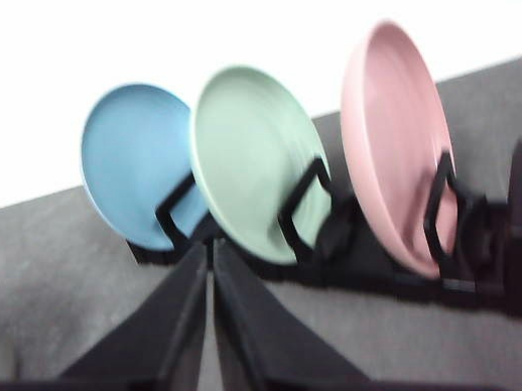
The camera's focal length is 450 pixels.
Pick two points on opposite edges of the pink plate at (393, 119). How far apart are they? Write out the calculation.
Real size ≈ 18.5 cm
Edge pixels: (373, 28), (423, 275)
Size in the image = √((423 − 373)² + (275 − 28)²) = 252 px
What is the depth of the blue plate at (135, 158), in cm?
54.1
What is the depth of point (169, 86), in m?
0.78
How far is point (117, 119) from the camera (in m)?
0.54
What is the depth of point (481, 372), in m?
0.30
